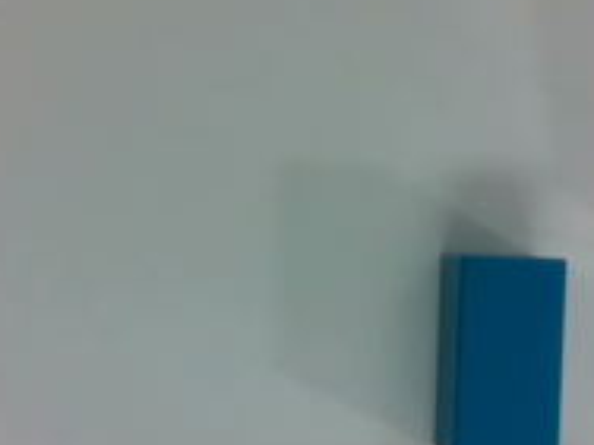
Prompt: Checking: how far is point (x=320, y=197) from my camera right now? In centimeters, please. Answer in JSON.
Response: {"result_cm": 29.2}

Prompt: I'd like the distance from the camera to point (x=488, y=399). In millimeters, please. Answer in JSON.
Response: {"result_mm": 267}

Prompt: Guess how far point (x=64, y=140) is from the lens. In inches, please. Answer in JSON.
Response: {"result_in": 11.5}

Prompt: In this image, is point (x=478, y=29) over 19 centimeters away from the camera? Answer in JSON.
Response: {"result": true}

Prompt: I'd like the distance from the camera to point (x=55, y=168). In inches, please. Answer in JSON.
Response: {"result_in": 11.5}

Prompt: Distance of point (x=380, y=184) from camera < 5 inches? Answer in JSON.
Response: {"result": false}

